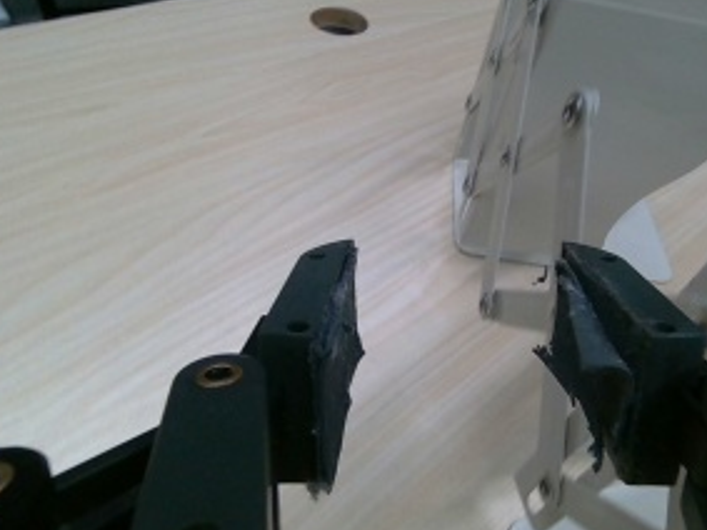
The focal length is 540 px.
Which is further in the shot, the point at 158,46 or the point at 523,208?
the point at 158,46

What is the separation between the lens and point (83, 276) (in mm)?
278

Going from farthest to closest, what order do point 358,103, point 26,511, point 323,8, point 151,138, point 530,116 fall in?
1. point 323,8
2. point 358,103
3. point 151,138
4. point 530,116
5. point 26,511

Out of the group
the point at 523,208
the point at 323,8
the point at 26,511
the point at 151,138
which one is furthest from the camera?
the point at 323,8

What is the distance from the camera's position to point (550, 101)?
0.21 m

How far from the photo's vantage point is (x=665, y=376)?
6.9cm

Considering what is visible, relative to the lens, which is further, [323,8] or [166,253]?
[323,8]

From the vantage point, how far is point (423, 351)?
266 mm

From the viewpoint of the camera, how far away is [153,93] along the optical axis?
14.85 inches

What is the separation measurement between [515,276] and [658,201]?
5.62 inches

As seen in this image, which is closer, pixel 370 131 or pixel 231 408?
pixel 231 408

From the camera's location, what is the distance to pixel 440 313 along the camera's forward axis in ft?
0.93

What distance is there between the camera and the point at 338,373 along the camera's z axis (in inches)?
3.51

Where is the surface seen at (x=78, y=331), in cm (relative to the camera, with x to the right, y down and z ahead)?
(-12.3, 3.0, 25.9)

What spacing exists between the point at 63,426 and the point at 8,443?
19mm

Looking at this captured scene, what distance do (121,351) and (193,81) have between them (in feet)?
0.71

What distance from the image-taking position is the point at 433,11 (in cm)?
50.2

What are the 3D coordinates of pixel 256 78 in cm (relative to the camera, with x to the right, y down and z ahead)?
(-6.9, -13.4, 40.0)

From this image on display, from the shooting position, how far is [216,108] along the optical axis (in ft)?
1.23

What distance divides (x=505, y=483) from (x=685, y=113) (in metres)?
0.17

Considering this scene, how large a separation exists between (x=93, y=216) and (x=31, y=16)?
1.51m

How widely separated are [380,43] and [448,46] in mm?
60

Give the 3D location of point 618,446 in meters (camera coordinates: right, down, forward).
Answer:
(0.038, 0.026, 0.074)
